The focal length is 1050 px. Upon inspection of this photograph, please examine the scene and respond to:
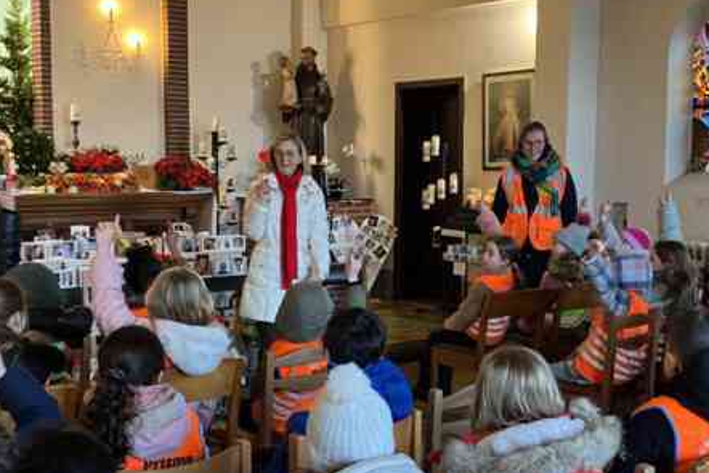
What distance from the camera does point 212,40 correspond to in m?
11.5

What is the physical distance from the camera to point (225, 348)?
11.6ft

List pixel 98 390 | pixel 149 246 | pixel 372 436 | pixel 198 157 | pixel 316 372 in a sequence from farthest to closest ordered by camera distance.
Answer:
pixel 198 157 > pixel 149 246 > pixel 316 372 > pixel 98 390 > pixel 372 436

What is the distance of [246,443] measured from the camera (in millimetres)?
2523

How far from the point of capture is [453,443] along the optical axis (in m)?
2.41

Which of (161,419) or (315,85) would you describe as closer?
(161,419)

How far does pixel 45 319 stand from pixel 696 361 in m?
2.61

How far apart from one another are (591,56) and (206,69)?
4.41 metres

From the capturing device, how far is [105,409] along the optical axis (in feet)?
8.67

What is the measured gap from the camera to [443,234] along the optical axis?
403 inches

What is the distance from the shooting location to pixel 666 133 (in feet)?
28.4

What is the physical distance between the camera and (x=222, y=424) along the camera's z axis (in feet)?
14.2

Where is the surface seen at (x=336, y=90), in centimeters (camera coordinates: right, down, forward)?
(-21, -167, 1204)

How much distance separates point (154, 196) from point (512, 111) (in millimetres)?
3575

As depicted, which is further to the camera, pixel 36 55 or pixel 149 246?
pixel 36 55

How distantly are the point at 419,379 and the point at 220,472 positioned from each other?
3.72 metres

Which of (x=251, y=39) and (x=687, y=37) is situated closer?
(x=687, y=37)

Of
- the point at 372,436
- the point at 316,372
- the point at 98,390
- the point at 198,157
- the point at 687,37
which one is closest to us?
the point at 372,436

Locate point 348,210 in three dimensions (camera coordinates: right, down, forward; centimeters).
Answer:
(-6, -27, 1093)

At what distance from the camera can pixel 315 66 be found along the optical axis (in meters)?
11.5

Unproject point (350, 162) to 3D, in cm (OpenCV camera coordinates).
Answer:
(-5, -84, 1192)

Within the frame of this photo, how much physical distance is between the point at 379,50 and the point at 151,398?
8992mm

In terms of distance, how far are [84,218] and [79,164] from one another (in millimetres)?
595
